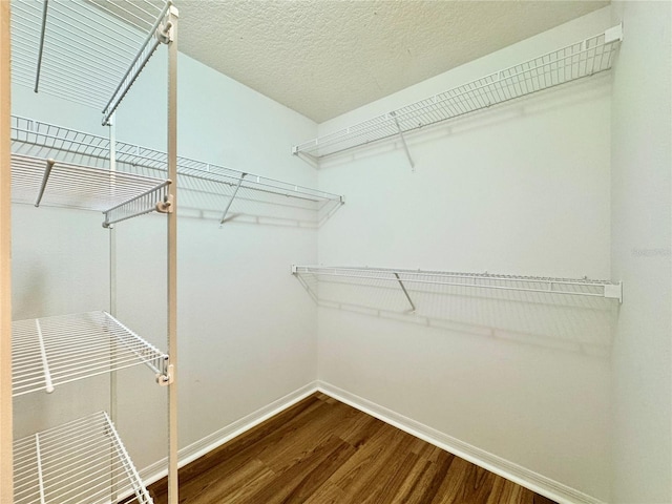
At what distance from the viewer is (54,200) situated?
3.51 feet

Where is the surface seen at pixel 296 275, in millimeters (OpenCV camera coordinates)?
(-316, 190, 2164)

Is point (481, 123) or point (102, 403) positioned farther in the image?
point (481, 123)

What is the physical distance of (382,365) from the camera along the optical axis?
1.95 metres

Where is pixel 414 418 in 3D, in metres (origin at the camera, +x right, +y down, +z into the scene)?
(0.52, 1.11, 1.80)

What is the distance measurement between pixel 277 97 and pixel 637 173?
1961 millimetres

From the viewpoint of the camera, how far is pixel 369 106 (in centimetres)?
203

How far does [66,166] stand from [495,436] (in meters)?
2.13

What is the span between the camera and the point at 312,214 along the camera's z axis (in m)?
2.29

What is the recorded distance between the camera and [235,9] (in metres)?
1.23

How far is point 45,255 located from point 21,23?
0.85 metres

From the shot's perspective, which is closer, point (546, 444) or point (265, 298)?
point (546, 444)

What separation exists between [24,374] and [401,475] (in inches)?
65.5

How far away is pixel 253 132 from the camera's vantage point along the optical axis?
73.3 inches

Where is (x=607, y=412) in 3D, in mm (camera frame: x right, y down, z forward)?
(1221, 720, 1213)

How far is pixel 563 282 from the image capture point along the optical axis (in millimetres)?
1128

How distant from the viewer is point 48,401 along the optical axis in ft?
3.68

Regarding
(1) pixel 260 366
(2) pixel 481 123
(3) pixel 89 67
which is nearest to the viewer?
(3) pixel 89 67

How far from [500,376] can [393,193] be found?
1.26m

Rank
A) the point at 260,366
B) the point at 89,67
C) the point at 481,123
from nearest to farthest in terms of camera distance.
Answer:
the point at 89,67 → the point at 481,123 → the point at 260,366

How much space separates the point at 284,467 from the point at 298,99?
93.3 inches

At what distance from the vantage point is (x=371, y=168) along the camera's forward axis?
199 cm

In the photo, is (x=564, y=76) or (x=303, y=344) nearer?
(x=564, y=76)
